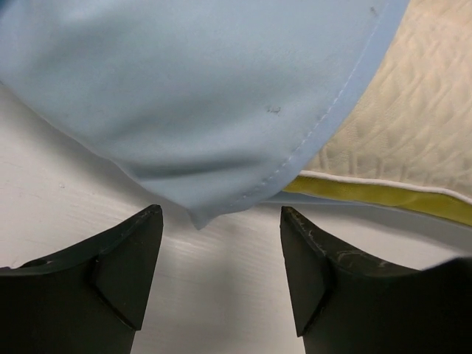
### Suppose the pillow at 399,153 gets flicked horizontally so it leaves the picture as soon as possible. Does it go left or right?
right

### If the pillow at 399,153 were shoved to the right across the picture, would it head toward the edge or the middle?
the edge

